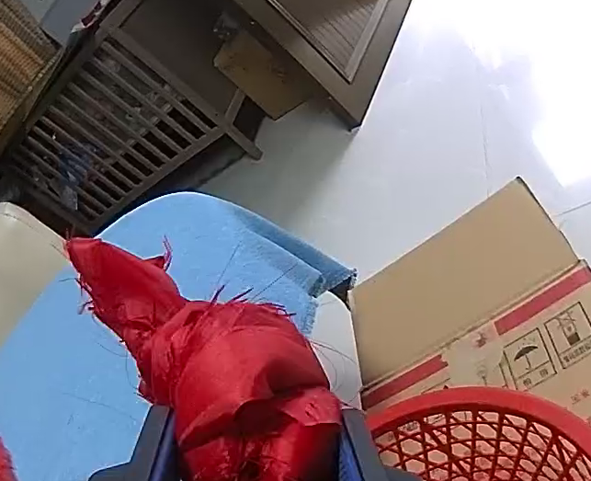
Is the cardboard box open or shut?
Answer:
The cardboard box is open, with a flap raised.
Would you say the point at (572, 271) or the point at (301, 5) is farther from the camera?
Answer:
The point at (301, 5).
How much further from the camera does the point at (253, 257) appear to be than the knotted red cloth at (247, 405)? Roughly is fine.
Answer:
14 inches.
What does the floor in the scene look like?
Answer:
Pale, glossy tiles.
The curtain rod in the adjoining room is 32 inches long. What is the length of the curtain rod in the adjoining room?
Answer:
32 inches.
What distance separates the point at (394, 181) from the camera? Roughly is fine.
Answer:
60 inches.
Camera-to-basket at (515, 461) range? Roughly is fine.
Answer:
12 inches.
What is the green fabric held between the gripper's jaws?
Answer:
The fabric is red, not green.
